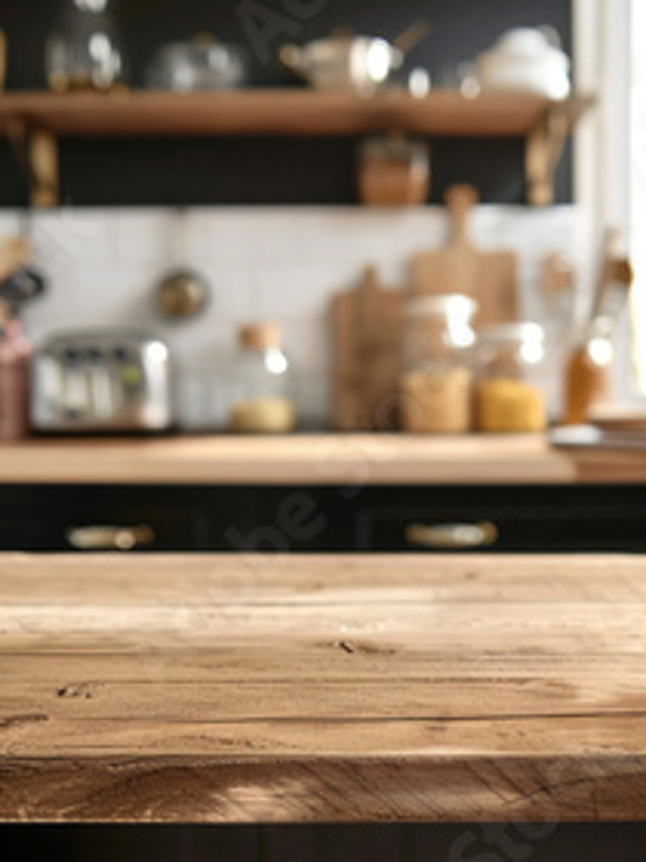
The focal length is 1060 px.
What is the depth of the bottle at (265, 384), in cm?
245.1
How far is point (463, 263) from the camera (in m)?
2.56
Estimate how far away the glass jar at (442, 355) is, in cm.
235.9
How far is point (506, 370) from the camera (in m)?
2.36
